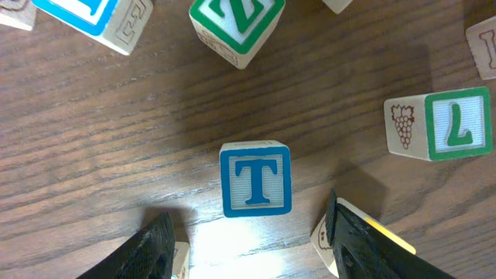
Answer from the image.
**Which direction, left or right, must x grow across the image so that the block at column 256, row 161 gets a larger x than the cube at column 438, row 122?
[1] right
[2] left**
2

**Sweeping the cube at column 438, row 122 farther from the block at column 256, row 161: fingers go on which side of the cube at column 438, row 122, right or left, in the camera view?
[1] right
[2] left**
2

